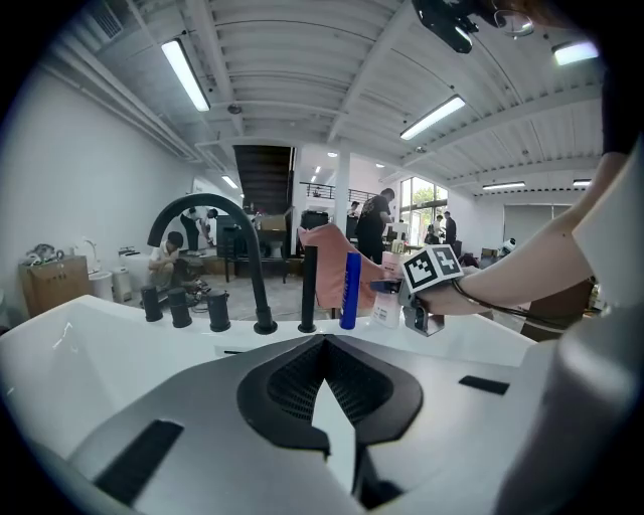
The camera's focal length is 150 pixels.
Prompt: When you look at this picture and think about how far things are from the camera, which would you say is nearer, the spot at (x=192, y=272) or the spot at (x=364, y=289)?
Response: The spot at (x=364, y=289)

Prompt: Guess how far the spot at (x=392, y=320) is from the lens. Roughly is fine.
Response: 0.4 m

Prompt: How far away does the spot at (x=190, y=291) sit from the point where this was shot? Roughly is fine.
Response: 1.5 m

